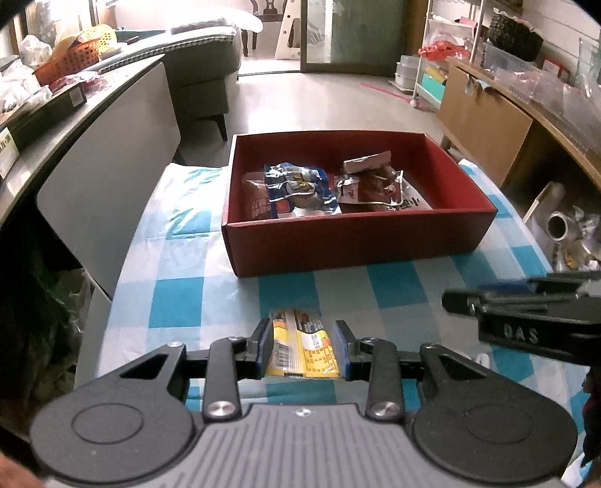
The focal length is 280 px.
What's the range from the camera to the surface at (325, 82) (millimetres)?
About 1414 millimeters.
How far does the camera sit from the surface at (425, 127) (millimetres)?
The depth is 1084 millimeters.
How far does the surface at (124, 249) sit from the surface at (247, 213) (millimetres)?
Estimated: 298 millimeters.
